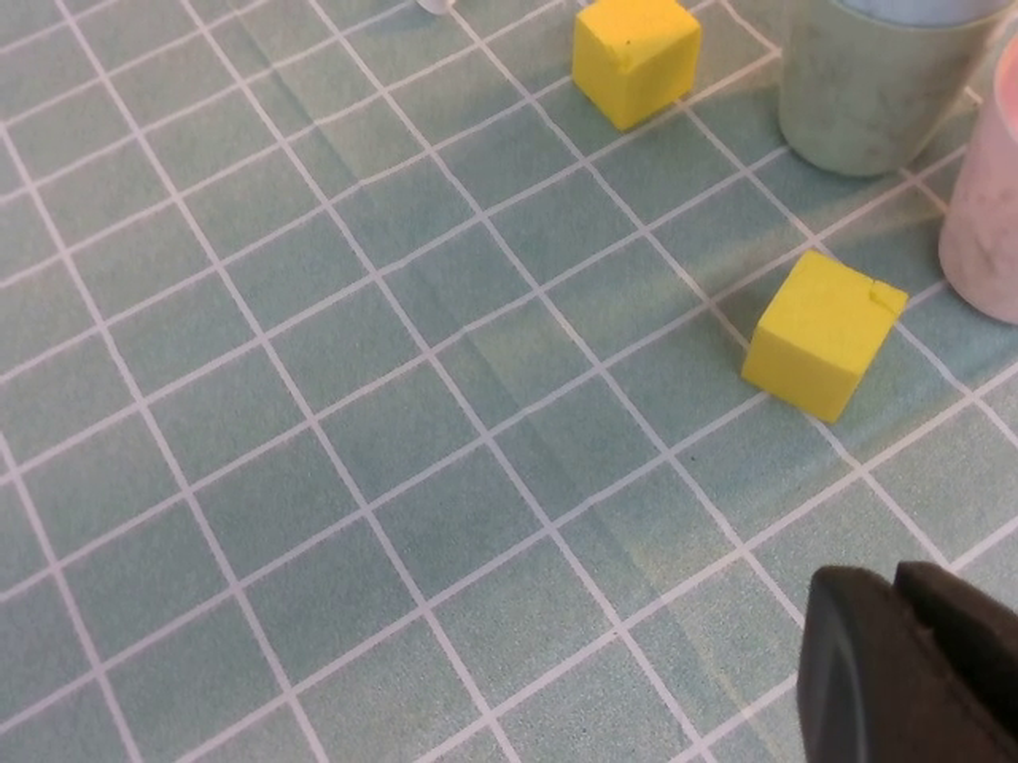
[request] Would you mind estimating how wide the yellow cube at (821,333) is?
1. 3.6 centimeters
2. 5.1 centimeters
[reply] 1.
